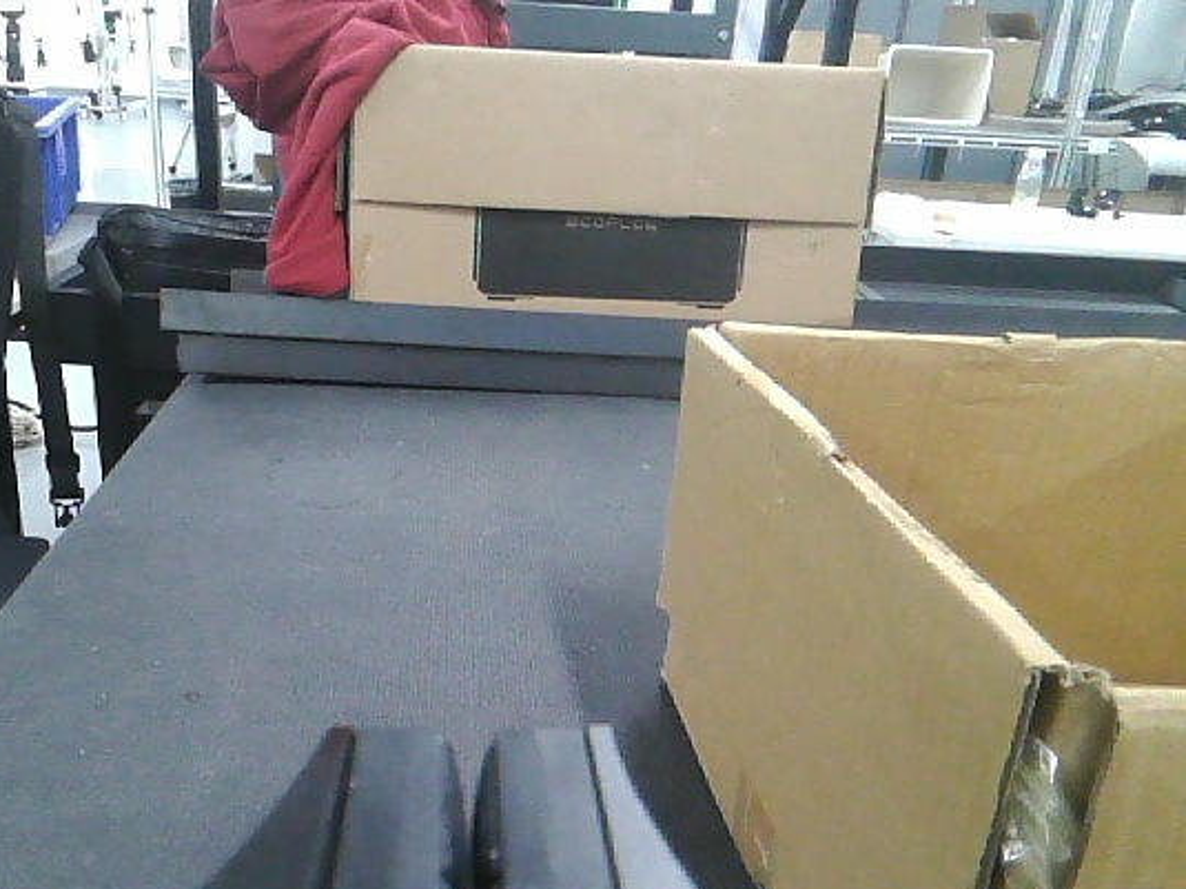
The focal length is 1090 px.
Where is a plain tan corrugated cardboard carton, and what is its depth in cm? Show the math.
Position in the image: (637, 145)
Edges: (350, 170), (866, 197)
Span in the image = √((866 - 350)² + (197 - 170)²) = 517 px
Actual span ≈ 44.6 cm
Depth = focal length × actual span / span in the image = 1090 × 44.6 / 517 = 94.0 cm
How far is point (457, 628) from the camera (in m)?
0.625
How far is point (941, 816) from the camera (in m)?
0.281
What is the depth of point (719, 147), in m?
0.938
